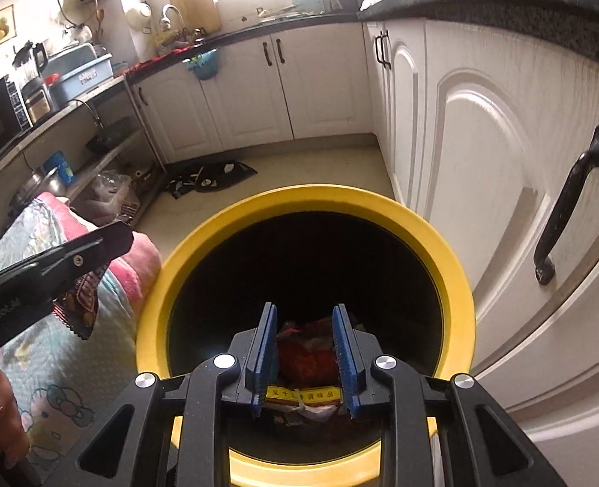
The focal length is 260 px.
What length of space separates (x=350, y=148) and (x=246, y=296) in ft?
4.007

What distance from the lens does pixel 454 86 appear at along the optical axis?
0.833ft

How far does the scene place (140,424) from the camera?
4.6 cm

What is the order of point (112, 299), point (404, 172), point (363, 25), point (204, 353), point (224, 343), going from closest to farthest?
point (112, 299) < point (204, 353) < point (224, 343) < point (404, 172) < point (363, 25)

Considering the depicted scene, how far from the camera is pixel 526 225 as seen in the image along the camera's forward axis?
0.160 m

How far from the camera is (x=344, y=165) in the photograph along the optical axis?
4.065 feet

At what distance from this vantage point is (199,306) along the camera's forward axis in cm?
25.4

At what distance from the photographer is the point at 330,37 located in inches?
35.31

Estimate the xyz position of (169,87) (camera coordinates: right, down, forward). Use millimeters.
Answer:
(-701, -837, 1104)

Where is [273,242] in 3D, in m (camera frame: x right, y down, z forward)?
(-0.029, -0.001, 0.297)

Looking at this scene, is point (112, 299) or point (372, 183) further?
point (372, 183)

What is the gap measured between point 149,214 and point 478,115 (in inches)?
58.96

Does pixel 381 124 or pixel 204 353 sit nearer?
pixel 204 353

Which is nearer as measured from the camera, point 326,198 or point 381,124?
point 326,198

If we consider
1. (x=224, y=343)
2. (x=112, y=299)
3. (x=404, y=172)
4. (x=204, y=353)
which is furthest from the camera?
(x=404, y=172)

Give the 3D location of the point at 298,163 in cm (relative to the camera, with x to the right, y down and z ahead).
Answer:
(-0.4, -42.1, 133.7)

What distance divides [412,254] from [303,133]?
1236 mm

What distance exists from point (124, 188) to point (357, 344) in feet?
4.528

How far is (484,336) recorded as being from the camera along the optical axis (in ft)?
0.750

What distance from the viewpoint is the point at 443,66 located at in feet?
0.873

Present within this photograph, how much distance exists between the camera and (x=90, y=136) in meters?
1.160

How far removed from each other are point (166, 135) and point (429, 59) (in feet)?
4.852

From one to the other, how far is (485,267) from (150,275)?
1.137ft
